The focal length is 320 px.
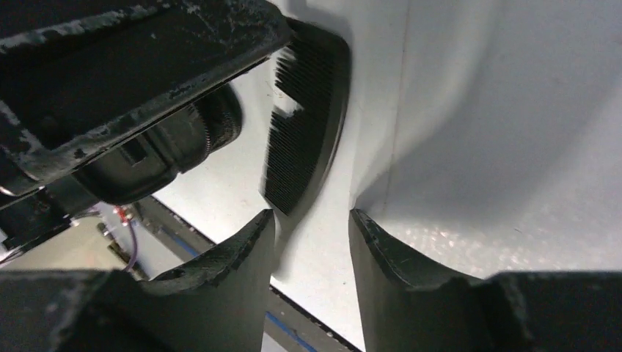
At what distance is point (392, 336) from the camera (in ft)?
0.22

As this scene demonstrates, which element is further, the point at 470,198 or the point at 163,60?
the point at 470,198

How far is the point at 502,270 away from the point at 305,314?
0.619 feet

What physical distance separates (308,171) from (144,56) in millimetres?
84

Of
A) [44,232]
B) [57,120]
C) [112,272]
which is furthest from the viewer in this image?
[44,232]

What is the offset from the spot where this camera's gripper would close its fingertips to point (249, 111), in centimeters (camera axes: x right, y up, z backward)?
(-3.2, 5.0, -0.7)

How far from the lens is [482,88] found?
0.09 m

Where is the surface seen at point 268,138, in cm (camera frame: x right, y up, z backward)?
(-2.2, 2.0, -15.9)

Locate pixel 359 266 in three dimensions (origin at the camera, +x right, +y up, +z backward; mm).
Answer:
(16, -31, -111)

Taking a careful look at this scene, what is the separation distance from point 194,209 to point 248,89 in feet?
0.60

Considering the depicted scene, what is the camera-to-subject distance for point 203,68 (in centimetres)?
8.6

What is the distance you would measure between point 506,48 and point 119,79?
0.311 ft

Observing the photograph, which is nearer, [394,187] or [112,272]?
[112,272]

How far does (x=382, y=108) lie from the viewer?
0.355 feet

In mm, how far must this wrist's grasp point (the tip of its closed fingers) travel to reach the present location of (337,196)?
14

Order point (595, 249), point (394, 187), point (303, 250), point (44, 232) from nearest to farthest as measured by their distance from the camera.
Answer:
point (595, 249) → point (394, 187) → point (303, 250) → point (44, 232)

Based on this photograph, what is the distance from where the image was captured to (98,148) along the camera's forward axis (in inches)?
2.61

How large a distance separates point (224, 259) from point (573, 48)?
0.10 metres

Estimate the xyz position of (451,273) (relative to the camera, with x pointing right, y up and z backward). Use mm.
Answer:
(33, -23, -74)

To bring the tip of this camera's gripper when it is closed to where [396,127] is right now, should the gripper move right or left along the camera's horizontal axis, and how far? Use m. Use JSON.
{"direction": "right", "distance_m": 0.029}

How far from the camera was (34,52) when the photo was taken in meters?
0.07

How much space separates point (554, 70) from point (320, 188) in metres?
0.10

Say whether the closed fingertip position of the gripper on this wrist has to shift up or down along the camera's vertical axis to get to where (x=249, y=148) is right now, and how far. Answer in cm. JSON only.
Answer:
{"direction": "up", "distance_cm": 3.3}

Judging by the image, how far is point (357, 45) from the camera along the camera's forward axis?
0.330 ft

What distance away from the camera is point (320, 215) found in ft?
0.55

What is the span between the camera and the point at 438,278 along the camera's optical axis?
69 millimetres

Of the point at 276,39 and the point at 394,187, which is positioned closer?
the point at 276,39
